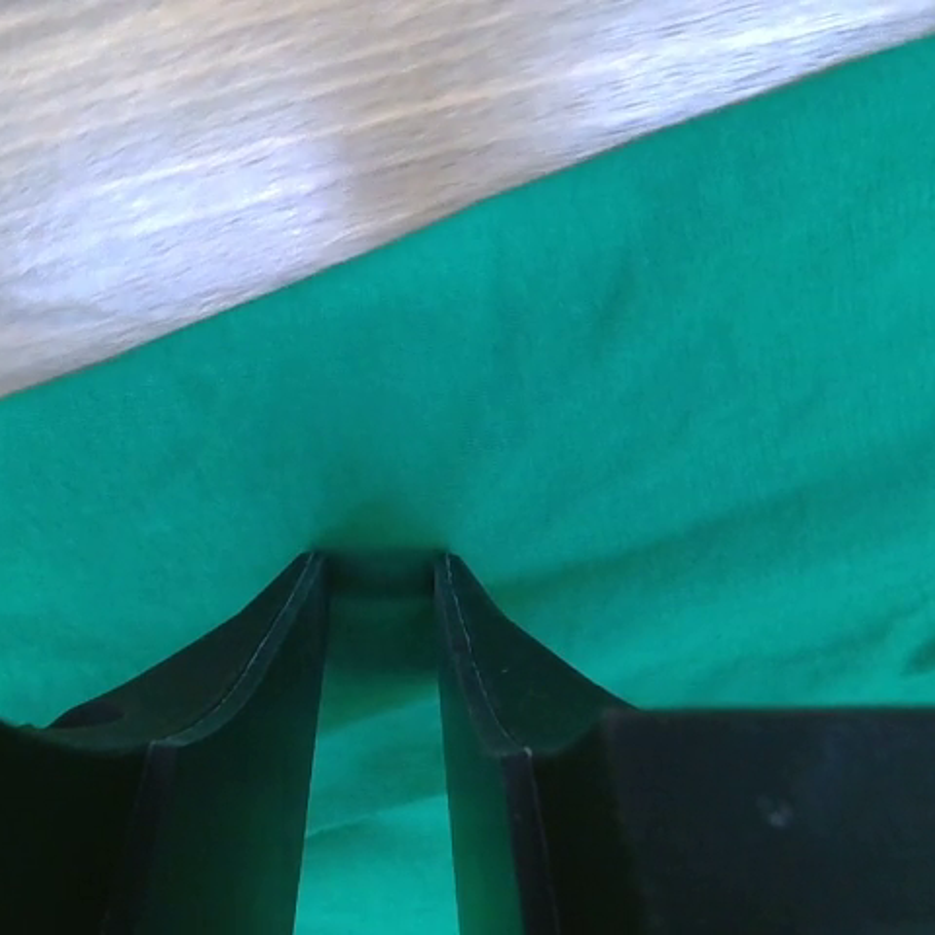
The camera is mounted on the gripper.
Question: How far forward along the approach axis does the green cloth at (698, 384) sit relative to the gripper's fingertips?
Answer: 24 mm or so.

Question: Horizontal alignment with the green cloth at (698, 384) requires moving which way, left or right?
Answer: Hmm, right.

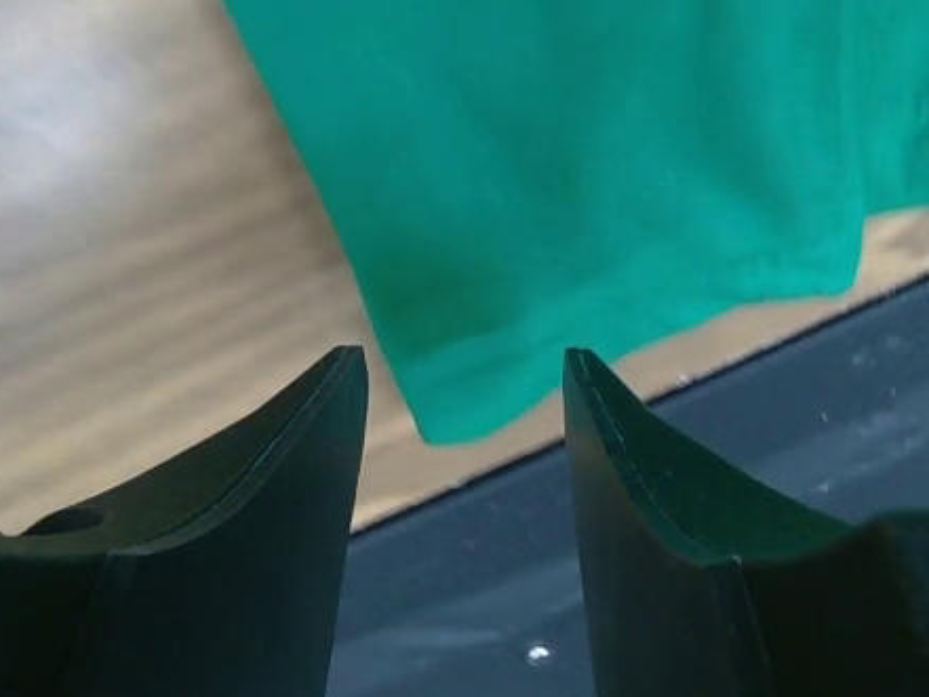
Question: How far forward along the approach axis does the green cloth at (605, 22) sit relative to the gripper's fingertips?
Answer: 54 mm or so.

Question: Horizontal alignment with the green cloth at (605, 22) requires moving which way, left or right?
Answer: Hmm, right.

